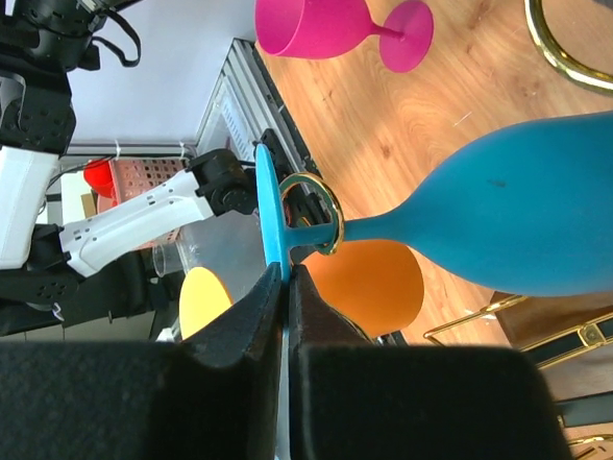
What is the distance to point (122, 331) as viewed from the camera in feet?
11.973

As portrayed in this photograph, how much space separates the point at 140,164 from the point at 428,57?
0.712 metres

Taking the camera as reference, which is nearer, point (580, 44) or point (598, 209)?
point (598, 209)

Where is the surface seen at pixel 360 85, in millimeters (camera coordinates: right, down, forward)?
(68, -183, 506)

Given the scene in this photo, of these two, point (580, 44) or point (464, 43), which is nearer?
point (580, 44)

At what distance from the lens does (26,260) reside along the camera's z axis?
0.473 m

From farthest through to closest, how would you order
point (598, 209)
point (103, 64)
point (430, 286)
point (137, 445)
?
point (103, 64), point (430, 286), point (598, 209), point (137, 445)

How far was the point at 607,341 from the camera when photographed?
303 millimetres

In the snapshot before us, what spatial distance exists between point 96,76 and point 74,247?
1.194 ft

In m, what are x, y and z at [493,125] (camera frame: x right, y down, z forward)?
(0.175, -0.098, 0.376)

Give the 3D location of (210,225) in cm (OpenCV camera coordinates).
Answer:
(-22.4, -1.0, 94.2)

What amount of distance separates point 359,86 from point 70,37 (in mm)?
319

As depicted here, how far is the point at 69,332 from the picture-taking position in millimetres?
3340

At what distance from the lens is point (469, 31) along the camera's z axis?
1.255 feet

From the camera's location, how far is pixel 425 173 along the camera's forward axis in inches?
17.41

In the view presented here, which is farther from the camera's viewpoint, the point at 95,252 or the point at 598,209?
the point at 95,252

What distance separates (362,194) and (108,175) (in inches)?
26.25

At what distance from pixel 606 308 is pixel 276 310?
310 millimetres

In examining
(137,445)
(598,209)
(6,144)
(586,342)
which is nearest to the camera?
(137,445)

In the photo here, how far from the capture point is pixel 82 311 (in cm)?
303.1

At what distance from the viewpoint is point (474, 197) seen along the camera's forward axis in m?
0.154

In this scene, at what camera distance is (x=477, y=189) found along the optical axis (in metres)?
0.155
